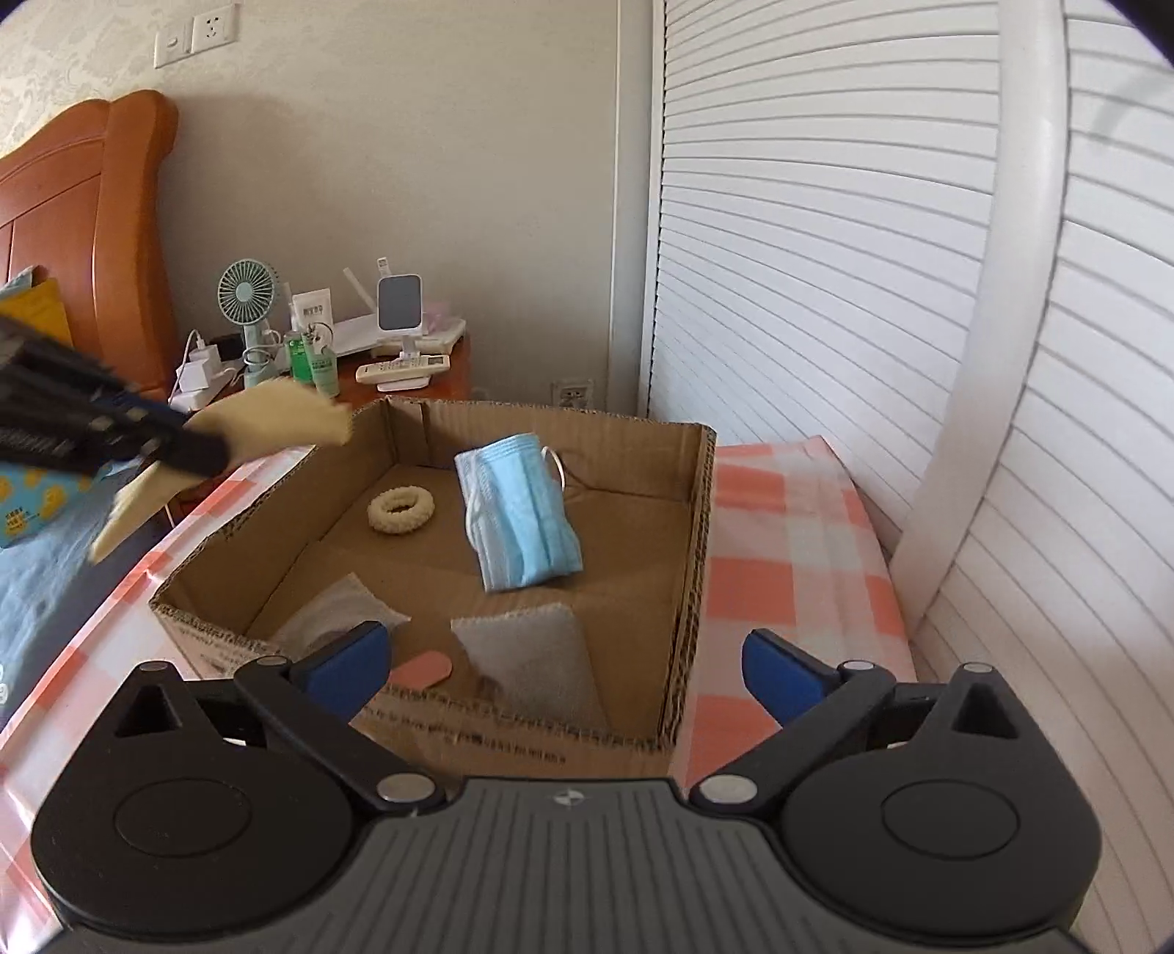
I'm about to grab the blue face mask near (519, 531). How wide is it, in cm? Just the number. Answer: 5.7
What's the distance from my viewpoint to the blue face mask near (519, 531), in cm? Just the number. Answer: 30.8
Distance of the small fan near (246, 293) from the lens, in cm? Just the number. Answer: 68.0
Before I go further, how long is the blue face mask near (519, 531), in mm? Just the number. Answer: 84
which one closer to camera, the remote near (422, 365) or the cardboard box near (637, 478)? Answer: cardboard box
